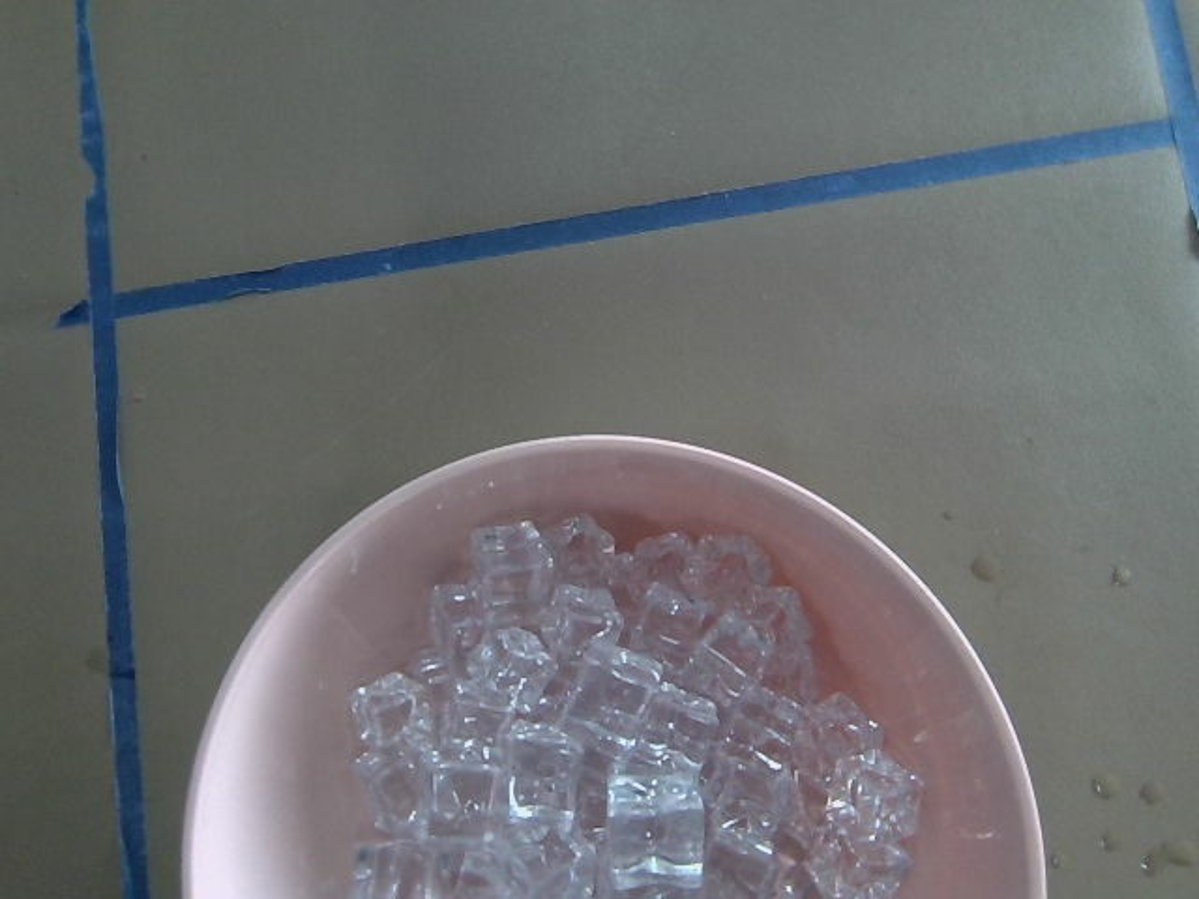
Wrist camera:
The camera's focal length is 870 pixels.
Question: What is the distance between the camera and the pink bowl?
Answer: 0.243 meters

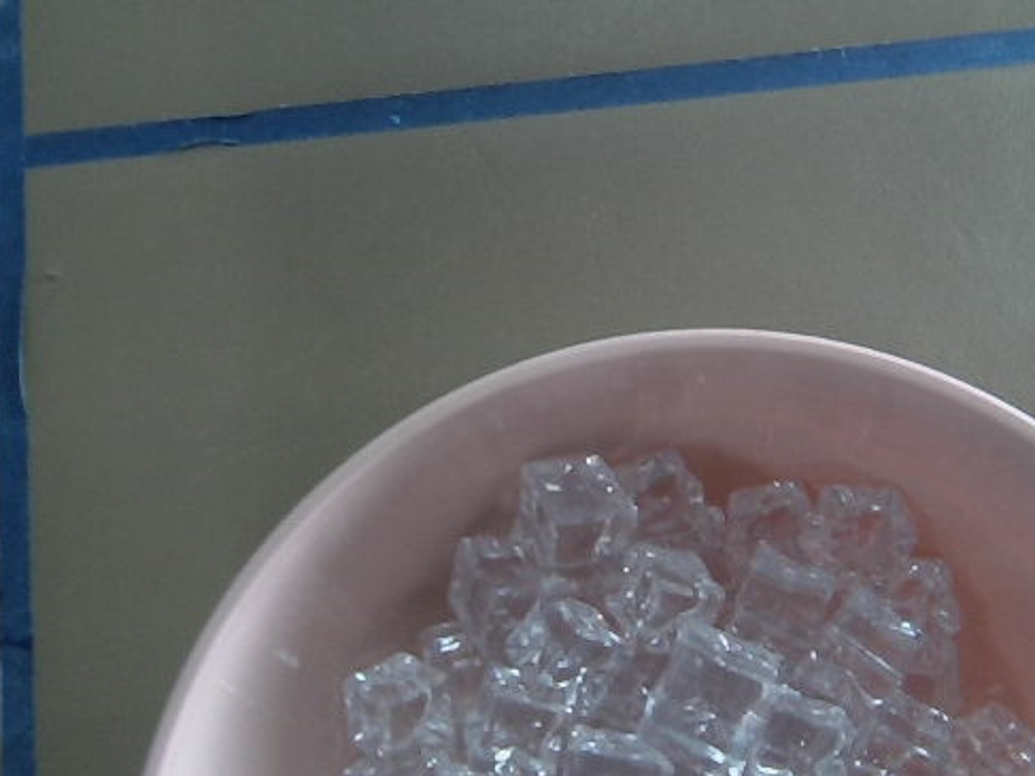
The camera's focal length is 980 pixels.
Question: What is the distance between the camera and the ice at x=702, y=717?
Answer: 0.216 meters

